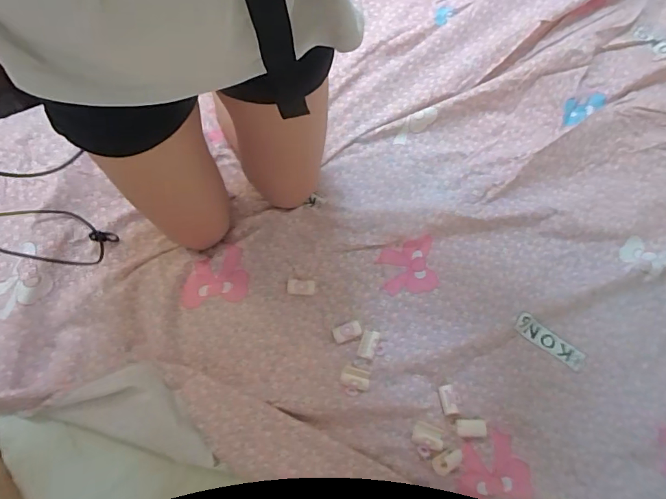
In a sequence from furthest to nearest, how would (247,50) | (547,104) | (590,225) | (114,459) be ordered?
1. (547,104)
2. (590,225)
3. (114,459)
4. (247,50)

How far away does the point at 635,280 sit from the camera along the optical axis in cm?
78.5

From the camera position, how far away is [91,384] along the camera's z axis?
0.612m

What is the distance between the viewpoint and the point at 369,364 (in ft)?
2.309

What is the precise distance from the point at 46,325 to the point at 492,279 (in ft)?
2.389

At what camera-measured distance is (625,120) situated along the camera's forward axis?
0.838 meters

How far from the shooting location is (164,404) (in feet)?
2.009

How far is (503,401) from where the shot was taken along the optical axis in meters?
0.694

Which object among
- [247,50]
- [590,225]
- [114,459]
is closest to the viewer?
[247,50]

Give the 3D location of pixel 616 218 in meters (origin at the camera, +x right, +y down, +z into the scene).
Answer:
(0.522, -0.057, 0.804)

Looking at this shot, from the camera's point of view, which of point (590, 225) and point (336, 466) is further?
point (590, 225)

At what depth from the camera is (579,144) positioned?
83.4cm

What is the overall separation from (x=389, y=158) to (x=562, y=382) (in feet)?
1.590

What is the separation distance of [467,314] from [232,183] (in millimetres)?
484

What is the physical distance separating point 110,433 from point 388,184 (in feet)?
1.953

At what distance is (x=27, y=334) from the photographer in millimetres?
628

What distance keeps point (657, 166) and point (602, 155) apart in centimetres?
11.2

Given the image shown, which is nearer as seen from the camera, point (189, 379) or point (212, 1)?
point (212, 1)

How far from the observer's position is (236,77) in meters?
0.451

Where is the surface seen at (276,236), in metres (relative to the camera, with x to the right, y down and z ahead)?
(-0.101, -0.024, 0.775)

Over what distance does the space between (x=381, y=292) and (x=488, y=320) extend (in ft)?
0.603

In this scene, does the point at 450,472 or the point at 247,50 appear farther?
the point at 450,472

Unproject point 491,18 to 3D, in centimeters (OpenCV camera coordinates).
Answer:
(33.1, -48.3, 91.4)
